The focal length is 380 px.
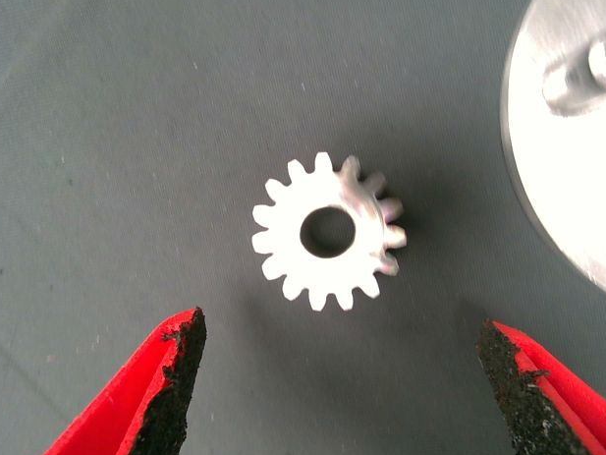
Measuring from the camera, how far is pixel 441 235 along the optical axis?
0.121m

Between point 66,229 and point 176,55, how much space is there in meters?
0.072

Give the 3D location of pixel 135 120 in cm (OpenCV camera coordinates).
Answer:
(-5.7, -3.6, 13.0)

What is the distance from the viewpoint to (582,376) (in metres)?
0.119

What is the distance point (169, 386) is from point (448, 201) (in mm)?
94

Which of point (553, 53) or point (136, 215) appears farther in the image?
point (136, 215)

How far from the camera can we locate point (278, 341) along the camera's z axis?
130mm

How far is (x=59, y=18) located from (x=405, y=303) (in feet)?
0.495

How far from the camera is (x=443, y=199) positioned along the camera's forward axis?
12.0cm

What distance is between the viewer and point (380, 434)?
128mm

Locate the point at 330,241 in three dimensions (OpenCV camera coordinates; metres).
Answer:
(0.009, 0.004, 0.123)

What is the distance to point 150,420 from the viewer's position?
0.211 ft

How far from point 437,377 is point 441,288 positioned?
0.030 metres

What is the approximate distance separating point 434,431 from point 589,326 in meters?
0.060

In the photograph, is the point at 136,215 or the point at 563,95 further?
the point at 136,215

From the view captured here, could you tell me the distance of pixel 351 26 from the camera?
12.0 centimetres

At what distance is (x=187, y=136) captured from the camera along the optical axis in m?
0.128

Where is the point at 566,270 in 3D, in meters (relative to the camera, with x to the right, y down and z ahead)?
(0.082, 0.014, 0.117)

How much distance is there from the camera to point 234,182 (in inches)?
5.02

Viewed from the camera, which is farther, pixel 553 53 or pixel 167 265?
pixel 167 265
